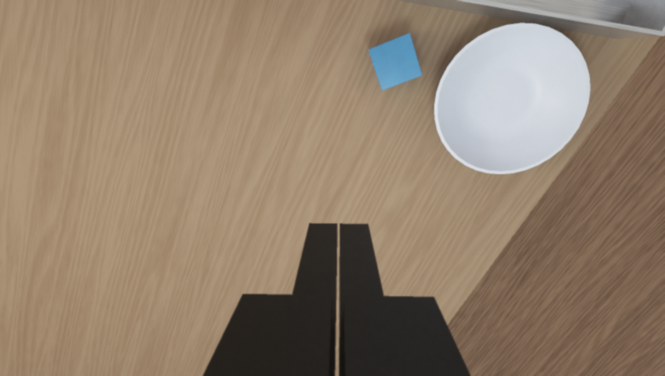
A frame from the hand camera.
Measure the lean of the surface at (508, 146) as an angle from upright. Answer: 49°
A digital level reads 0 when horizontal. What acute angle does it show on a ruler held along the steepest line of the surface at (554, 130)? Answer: 53°
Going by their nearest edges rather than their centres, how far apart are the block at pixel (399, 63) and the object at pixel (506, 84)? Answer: 1.9 cm
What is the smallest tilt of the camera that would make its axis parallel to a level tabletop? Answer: 69°
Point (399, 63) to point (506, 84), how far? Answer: 12.5 cm
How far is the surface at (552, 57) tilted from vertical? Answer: 41°
